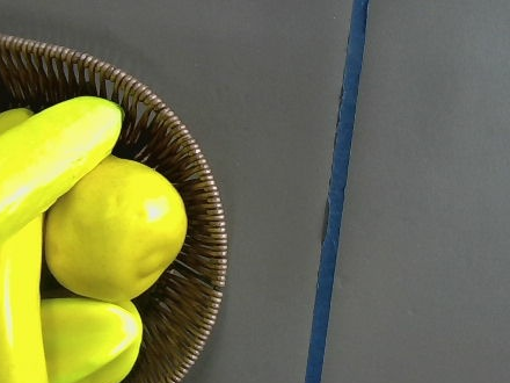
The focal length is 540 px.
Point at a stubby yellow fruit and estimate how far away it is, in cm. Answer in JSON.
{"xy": [114, 226], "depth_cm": 26.9}
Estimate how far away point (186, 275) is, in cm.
32.4
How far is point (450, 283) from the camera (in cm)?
34.4
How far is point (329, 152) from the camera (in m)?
0.34
